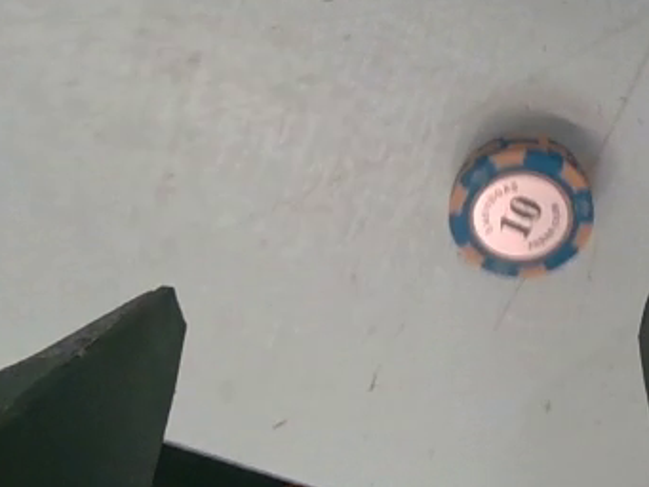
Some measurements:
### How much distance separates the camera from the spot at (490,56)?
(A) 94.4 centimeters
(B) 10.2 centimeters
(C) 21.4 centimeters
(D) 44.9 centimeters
C

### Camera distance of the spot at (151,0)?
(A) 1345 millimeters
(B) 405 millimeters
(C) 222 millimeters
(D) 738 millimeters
C

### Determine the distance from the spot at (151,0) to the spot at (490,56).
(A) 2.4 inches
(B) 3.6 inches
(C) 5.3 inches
B

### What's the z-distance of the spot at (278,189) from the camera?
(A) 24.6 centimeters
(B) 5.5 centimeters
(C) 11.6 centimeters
A

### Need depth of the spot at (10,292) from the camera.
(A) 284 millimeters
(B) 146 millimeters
A

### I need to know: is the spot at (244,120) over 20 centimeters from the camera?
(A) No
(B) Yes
B

